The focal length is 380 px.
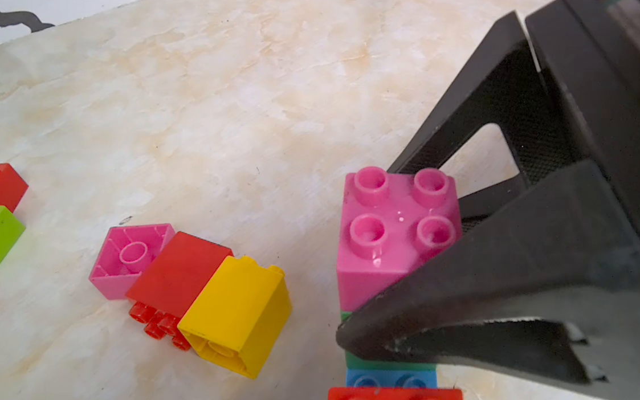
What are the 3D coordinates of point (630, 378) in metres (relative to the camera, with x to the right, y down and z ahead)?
(0.064, 0.035, 0.068)

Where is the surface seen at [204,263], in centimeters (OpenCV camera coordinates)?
(-5.3, 2.9, 19.7)

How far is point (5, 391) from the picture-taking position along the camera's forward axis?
0.198 m

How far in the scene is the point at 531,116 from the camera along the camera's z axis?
0.323 ft

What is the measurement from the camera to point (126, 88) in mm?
363

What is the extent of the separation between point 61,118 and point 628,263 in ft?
1.246

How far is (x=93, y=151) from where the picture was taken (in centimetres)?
30.9

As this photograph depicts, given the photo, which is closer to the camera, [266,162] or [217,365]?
[217,365]

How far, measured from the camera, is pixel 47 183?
0.290m

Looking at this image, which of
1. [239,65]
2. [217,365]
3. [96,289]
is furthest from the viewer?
[239,65]

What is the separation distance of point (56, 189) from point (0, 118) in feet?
0.337

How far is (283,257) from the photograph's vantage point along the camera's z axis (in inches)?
9.19

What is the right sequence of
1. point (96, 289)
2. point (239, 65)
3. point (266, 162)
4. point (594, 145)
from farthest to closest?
point (239, 65), point (266, 162), point (96, 289), point (594, 145)

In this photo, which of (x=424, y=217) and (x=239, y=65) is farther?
(x=239, y=65)

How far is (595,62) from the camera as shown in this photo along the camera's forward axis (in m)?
0.068

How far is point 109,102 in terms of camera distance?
13.79 inches

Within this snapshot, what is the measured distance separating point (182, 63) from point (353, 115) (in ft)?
0.566

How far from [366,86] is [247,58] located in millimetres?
121

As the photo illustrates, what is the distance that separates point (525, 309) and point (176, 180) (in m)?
0.258

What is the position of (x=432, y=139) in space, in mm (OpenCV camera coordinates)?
(33, -16, 107)

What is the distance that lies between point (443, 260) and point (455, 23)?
1.396 ft

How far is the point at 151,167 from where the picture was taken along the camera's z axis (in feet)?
0.963

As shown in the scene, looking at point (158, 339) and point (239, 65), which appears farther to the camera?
point (239, 65)
